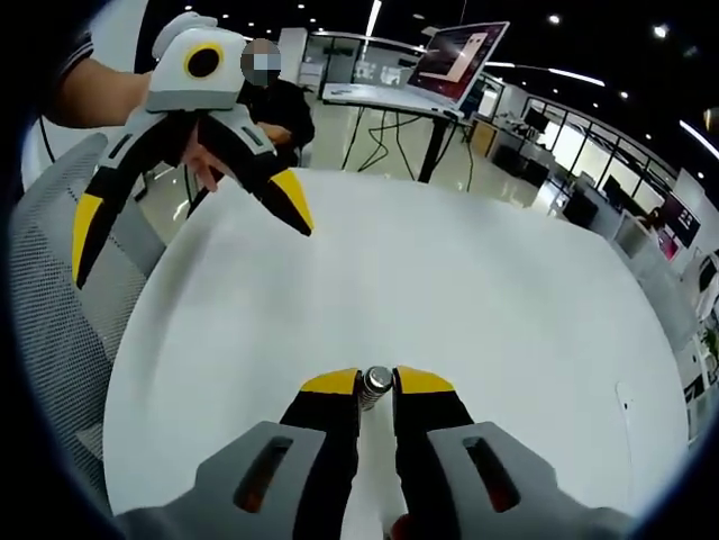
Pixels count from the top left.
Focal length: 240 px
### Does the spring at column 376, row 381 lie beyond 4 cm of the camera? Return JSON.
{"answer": true}

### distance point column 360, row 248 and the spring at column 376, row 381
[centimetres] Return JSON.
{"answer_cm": 17.0}

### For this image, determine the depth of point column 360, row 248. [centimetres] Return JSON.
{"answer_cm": 26.1}

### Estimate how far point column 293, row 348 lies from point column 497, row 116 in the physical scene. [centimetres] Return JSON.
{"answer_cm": 595.0}

